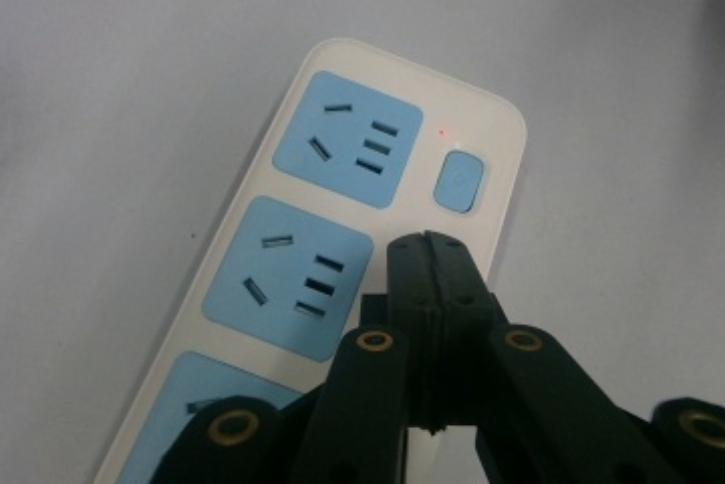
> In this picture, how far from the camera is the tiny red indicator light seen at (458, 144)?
5.0 in
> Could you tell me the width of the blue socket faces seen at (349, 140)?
1.3 in
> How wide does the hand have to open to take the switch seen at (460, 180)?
0.5 in
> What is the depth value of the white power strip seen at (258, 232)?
4.5 in
